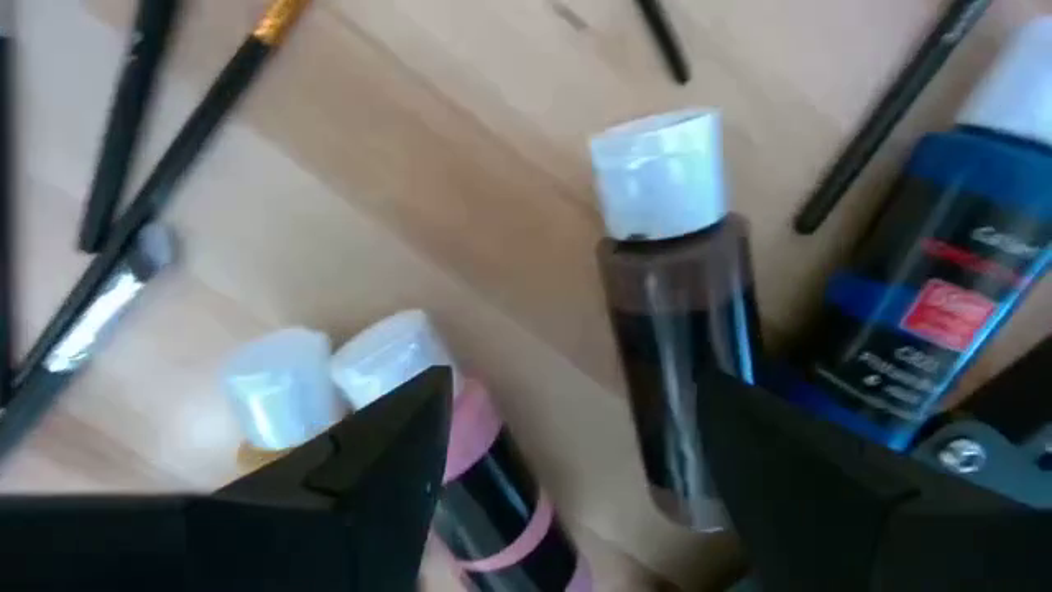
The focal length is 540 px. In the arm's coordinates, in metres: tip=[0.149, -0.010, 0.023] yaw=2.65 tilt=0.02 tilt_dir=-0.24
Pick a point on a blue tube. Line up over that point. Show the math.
Blue tube: pixel (921, 282)
Going straight down, the gripper lands at: (568, 314)
Offset right in the image ≈ 0.075 m
Offset up in the image ≈ 0.020 m
Image right, in the arm's axes = (cos(yaw), sin(yaw)) = (cos(2.65), sin(2.65)) = (-0.882, 0.472)
Image up, in the arm's axes = (-sin(yaw), cos(yaw)) = (-0.472, -0.882)
Move = offset right * image right + offset up * image up = 0.075 * (-0.882, 0.472) + 0.020 * (-0.472, -0.882) = (-0.076, 0.018) m
Target = tip + move = (0.149, -0.010) + (-0.076, 0.018) = (0.073, 0.008) m
Distance to move = sqrt((-0.076)^2 + 0.018^2) = 0.078 m
Lined up already (within 0.02 m)? 0.078 >= 0.02, so no
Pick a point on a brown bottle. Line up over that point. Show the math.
Brown bottle: pixel (674, 329)
Going straight down, the gripper lands at: (568, 314)
Offset right in the image ≈ 0.021 m
Offset up in the image ≈ 0.009 m, ignoring height (the point only appears below the landing spot because of the viewpoint)
Image right, in the arm's axes = (cos(yaw), sin(yaw)) = (cos(2.65), sin(2.65)) = (-0.882, 0.472)
Image up, in the arm's axes = (-sin(yaw), cos(yaw)) = (-0.472, -0.882)
Move = offset right * image right + offset up * image up = 0.021 * (-0.882, 0.472) + 0.009 * (-0.472, -0.882) = (-0.023, 0.002) m
Target = tip + move = (0.149, -0.010) + (-0.023, 0.002) = (0.126, -0.008) m
Distance to move = sqrt((-0.023)^2 + 0.002^2) = 0.023 m
Lined up already (within 0.02 m)? 0.023 >= 0.02, so no
